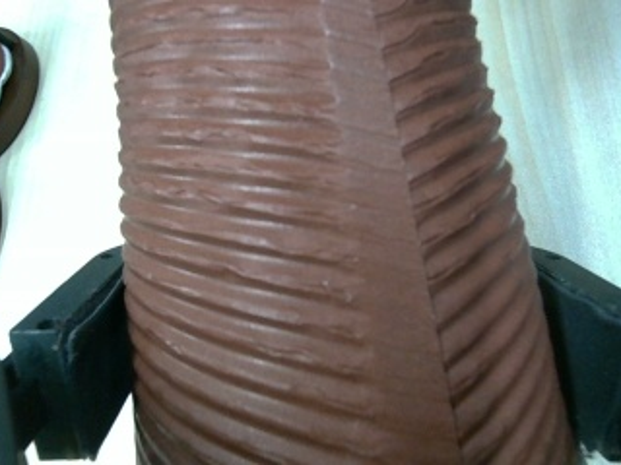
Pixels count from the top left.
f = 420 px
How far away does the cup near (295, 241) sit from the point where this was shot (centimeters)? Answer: 5.4cm
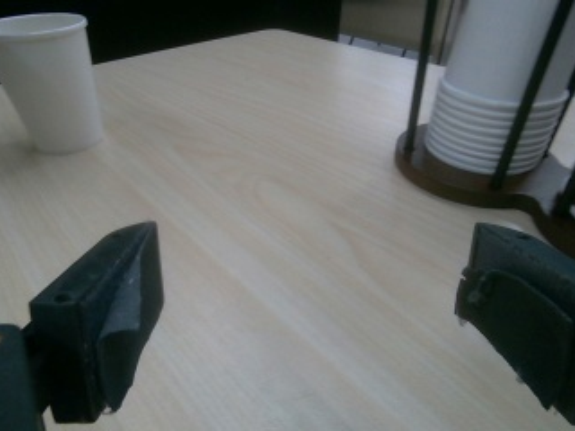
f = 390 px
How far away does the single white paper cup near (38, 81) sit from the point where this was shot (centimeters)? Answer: 26.6cm
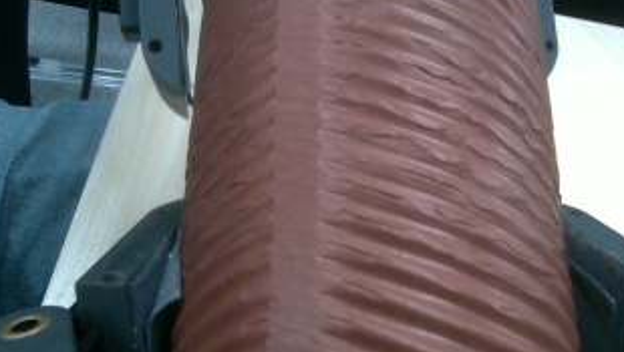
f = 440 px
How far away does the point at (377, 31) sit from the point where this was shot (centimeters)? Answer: 6.1cm
